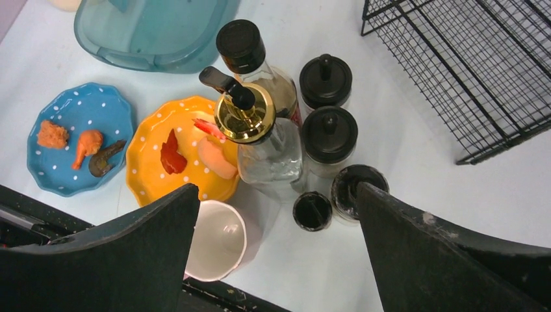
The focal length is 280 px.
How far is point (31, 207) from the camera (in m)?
0.468
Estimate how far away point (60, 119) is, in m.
0.492
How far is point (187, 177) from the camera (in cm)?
42.5
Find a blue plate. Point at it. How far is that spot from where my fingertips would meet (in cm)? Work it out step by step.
Where the fingertips would meet: at (276, 189), depth ≈ 14.9 cm
Blue plate: at (88, 107), depth ≈ 48.9 cm
Forward = object depth - fingertip depth = 48.9 - 14.9 = 34.0 cm
Right of the fingertips ≈ -33.4 cm
Down from the fingertips ≈ -10.5 cm
Total distance = √(forward² + right² + down²) = √(34.0² + (-33.4)² + (-10.5)²) = 48.8 cm
